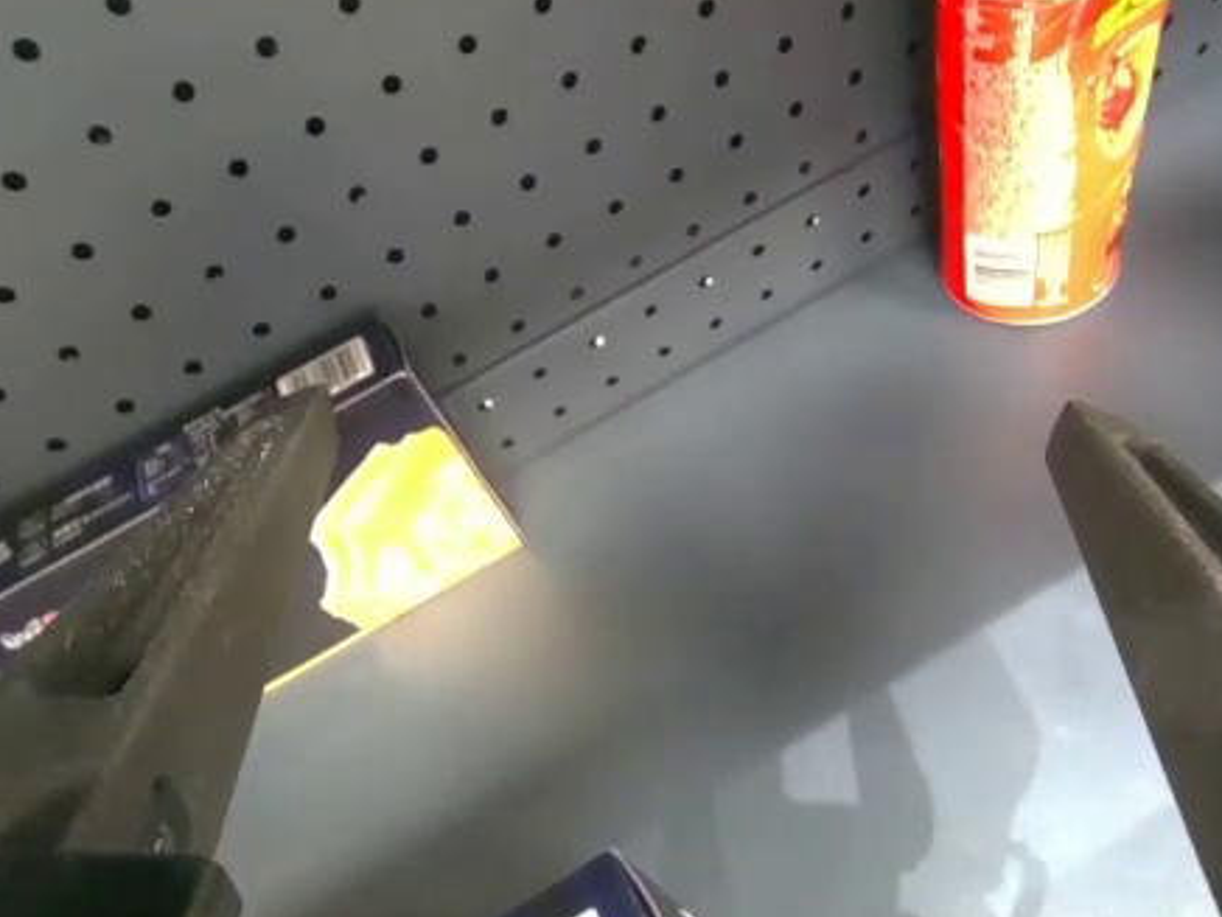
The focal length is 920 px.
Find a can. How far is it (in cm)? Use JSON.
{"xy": [1046, 23], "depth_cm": 26.6}
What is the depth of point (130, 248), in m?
0.27
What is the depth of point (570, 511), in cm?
37.2
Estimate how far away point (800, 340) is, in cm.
39.0
